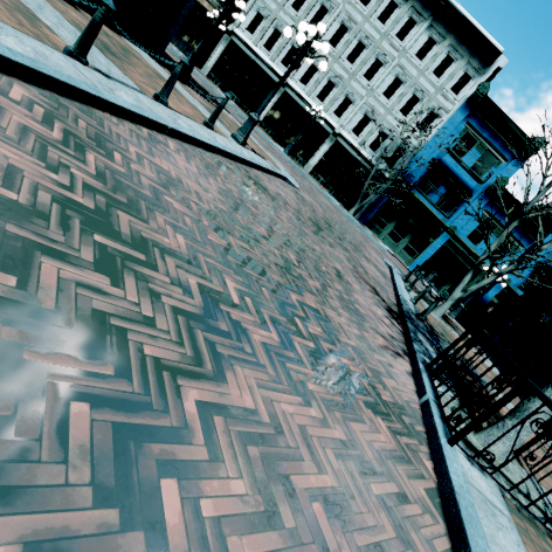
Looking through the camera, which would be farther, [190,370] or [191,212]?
[191,212]

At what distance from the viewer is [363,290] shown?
781 centimetres

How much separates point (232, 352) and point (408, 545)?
167cm

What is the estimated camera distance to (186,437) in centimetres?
174

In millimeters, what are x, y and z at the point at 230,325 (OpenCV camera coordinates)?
(-327, 386, 2858)

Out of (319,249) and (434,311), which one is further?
(434,311)

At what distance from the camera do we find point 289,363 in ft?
9.86

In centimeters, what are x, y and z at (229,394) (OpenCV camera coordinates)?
(-26, 71, 220)

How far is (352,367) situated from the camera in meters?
3.87

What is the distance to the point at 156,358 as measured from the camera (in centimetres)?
205

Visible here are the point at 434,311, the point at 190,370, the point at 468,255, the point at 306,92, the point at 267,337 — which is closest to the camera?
the point at 190,370

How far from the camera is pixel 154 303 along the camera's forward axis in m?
2.44

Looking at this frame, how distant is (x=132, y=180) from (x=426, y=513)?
12.6 ft

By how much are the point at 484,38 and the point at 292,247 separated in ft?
83.4

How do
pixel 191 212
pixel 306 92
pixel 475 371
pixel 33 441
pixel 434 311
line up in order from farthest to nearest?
pixel 306 92 > pixel 434 311 > pixel 475 371 > pixel 191 212 > pixel 33 441

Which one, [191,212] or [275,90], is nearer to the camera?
[191,212]

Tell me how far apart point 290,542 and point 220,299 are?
1.84 meters

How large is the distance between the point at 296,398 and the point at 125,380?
126cm

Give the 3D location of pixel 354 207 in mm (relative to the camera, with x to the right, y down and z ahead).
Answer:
(5424, -4531, 25234)

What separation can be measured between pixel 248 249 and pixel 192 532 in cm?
345

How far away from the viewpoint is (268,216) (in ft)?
22.6

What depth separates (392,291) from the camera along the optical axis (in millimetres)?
11061

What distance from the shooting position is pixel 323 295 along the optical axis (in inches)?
210
